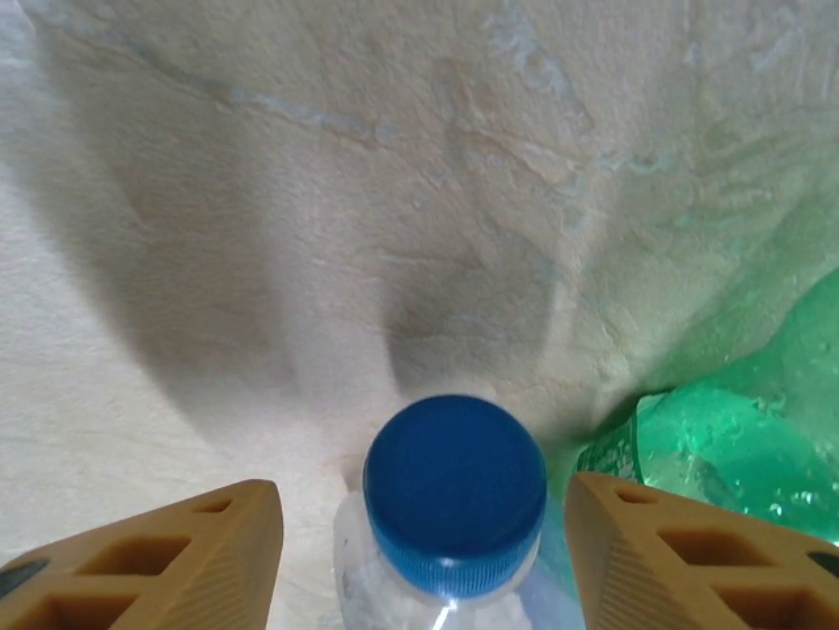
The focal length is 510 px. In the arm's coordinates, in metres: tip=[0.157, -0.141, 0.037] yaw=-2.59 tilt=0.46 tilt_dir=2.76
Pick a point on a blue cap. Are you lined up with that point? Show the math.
Blue cap: pixel (455, 479)
Going straight down, the gripper lands at: (418, 498)
Offset right in the picture ~ 0.004 m
Offset up in the picture ~ 0.015 m
Picture right, in the arm's axes = (cos(yaw), sin(yaw)) = (cos(-2.59), sin(-2.59)) = (-0.852, -0.524)
Picture up, in the arm's axes = (-sin(yaw), cos(yaw)) = (0.524, -0.852)
Move = offset right * picture right + offset up * picture up = 0.004 * (-0.852, -0.524) + 0.015 * (0.524, -0.852) = (0.004, -0.015) m
Target = tip + move = (0.157, -0.141) + (0.004, -0.015) = (0.161, -0.156) m
Distance to move = sqrt(0.004**2 + (-0.015)**2) = 0.016 m
Lined up (within 0.02 m)? 0.016 < 0.02, so yes
